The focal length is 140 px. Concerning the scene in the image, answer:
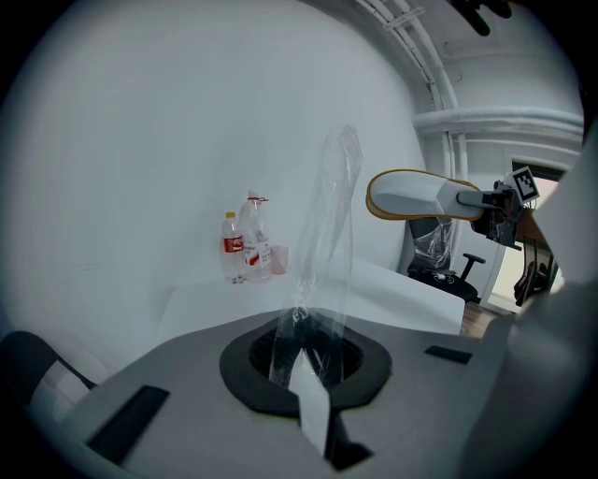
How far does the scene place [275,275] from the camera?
52.9cm

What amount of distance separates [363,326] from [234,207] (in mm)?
496

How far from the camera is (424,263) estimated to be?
1011 millimetres

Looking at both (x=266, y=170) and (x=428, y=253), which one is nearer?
(x=266, y=170)

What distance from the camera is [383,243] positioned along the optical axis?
1.04 m

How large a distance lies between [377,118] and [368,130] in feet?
0.69

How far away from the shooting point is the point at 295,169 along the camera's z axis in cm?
52.3

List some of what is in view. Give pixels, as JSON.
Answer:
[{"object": "slippers", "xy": [416, 195]}, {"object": "bag", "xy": [322, 244]}]

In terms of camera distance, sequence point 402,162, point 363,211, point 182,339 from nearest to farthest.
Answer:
point 182,339 < point 363,211 < point 402,162

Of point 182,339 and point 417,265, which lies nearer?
point 182,339

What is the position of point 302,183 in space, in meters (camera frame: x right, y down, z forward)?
(0.010, -0.226, 0.553)

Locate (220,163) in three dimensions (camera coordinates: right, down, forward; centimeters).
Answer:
(-25.2, -24.3, 38.5)

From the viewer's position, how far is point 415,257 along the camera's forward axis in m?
1.11

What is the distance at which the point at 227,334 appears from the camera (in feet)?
0.79

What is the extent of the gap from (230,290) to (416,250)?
4.989 feet

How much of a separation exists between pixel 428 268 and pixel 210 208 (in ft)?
5.17

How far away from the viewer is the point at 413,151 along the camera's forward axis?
1136mm

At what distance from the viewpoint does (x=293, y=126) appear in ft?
1.56
